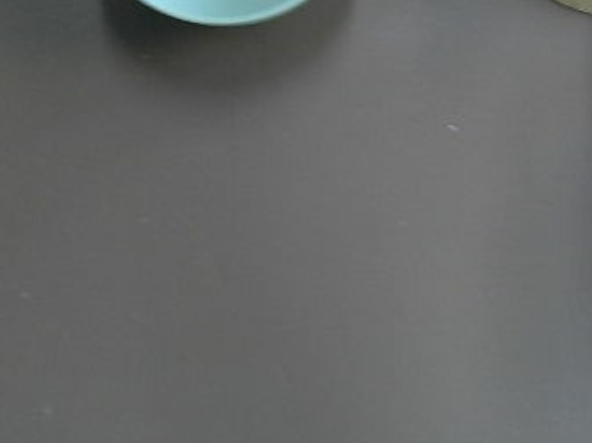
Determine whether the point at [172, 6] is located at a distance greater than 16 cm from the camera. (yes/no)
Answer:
Yes
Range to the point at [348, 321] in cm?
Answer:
About 42.5 cm
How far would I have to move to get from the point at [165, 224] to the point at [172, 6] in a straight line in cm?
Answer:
About 11.5 cm
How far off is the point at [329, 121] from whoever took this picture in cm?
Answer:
About 42.8 cm
